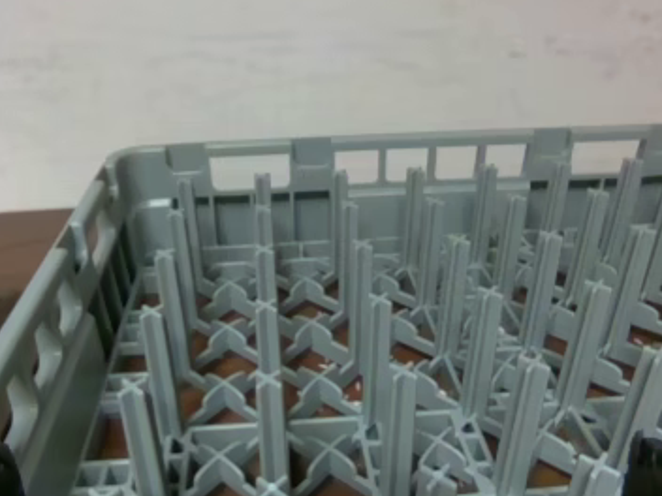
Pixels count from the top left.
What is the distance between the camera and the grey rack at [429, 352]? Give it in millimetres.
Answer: 384 millimetres
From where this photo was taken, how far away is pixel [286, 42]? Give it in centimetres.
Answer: 54.2 centimetres
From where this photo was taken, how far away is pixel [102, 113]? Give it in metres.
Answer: 0.550 metres
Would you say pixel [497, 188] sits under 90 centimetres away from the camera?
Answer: yes
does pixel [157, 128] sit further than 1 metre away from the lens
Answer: no
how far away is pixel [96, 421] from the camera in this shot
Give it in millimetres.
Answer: 315 millimetres
